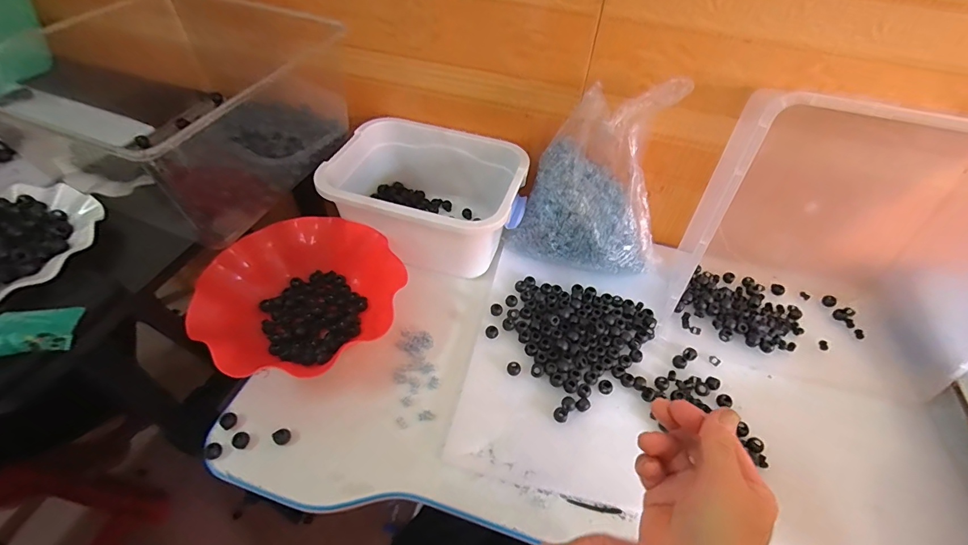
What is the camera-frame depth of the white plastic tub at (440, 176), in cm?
60.6
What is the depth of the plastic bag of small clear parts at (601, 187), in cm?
52.7
